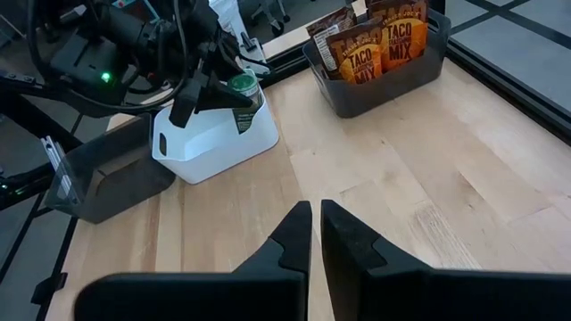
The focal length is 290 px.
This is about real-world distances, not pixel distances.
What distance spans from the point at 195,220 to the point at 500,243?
0.382 m

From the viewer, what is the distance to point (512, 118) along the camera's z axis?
14.23 inches

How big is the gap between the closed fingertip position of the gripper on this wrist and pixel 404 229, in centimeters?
25.2

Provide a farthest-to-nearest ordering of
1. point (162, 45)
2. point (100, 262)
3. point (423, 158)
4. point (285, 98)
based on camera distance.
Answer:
point (285, 98)
point (100, 262)
point (423, 158)
point (162, 45)

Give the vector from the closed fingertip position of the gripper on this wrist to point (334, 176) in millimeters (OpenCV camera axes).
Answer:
(55, 0, 292)

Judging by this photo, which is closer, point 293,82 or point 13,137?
point 293,82

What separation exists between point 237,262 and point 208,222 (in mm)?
88

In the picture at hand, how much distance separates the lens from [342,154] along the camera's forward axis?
42.0 cm

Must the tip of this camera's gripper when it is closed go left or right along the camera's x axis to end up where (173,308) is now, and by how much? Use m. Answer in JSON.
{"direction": "left", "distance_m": 0.025}

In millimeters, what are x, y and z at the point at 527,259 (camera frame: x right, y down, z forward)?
(225, 90, 267)

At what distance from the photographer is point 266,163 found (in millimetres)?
463

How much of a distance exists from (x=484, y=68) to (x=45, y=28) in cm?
54.5

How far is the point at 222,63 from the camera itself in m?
0.413

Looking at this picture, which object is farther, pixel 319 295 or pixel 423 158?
pixel 423 158

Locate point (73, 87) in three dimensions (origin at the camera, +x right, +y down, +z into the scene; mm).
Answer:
(-215, -76, 289)

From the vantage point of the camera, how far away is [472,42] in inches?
67.78

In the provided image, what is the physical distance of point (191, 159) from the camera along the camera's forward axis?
0.439 metres

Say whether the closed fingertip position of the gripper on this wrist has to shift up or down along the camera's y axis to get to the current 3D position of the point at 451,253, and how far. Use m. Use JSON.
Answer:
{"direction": "down", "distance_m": 0.074}

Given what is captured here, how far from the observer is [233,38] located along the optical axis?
0.491 metres

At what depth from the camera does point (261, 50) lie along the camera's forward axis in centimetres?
67.5

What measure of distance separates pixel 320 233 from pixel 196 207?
39.3cm

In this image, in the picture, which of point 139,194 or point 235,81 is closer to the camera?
point 235,81

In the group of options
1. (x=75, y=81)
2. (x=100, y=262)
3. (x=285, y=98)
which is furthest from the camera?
(x=285, y=98)

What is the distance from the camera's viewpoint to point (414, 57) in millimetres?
436

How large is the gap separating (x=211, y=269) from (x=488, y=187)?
13.60 inches

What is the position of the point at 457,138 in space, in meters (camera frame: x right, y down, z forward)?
(0.220, -0.031, 0.371)

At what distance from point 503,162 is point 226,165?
0.376 meters
